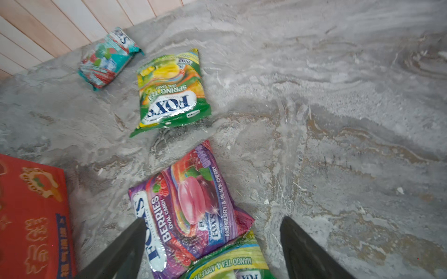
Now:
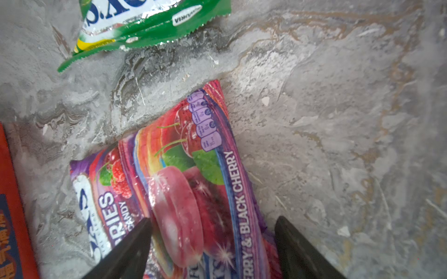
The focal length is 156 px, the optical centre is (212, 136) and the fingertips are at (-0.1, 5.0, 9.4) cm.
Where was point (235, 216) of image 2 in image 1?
[218, 192]
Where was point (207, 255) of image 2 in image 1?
[207, 212]
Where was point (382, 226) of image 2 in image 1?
[280, 196]
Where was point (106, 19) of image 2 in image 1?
[157, 115]
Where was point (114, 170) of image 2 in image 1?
[161, 183]
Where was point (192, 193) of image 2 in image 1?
[199, 185]
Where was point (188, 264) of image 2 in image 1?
[198, 220]
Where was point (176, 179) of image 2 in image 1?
[192, 181]
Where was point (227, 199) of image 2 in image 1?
[214, 186]
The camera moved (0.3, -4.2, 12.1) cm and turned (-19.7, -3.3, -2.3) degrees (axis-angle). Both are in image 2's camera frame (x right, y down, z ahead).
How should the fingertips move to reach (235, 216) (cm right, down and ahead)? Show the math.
Same point in image 1: (218, 192)
Lens distortion: small
Without the rotation = (218, 192) rotated by (19.7, 3.3, 2.3) degrees = (225, 137)
Disparity in y = 137 - 216 = -79 px
Pixels from centre = 137 - 136 = 1 px
Depth = (focal length · move down - pixels from centre · move ahead) / disparity = (156 · (-4.2) - 1 · 12.1) / (-79) = (-655.2 - 12.1) / (-79) = -667.3 / (-79) = 8.4 cm
Right of the camera ≈ 1.2 cm
Down from the camera ≈ 4.0 cm
Offset = (right, down, depth) - fingertips = (1.2, 4.0, 8.4) - (-0.1, 5.0, 9.4) = (1.3, -1.0, -1.0) cm
Between the fingers? maybe
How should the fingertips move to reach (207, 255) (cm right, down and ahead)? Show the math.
Same point in image 1: (207, 212)
Lens distortion: small
Without the rotation = (207, 212) rotated by (19.7, 3.3, 2.3) degrees = (214, 153)
Disparity in y = 153 - 255 = -102 px
Pixels from centre = 153 - 136 = 17 px
Depth = (focal length · move down - pixels from centre · move ahead) / disparity = (156 · (-4.2) - 17 · 12.1) / (-102) = (-655.2 - 205.7) / (-102) = -860.9 / (-102) = 8.4 cm
Right of the camera ≈ -0.3 cm
Down from the camera ≈ 6.0 cm
Offset = (right, down, depth) - fingertips = (-0.3, 6.0, 8.4) - (-0.1, 5.0, 9.4) = (-0.2, 1.0, -1.0) cm
Between the fingers? yes
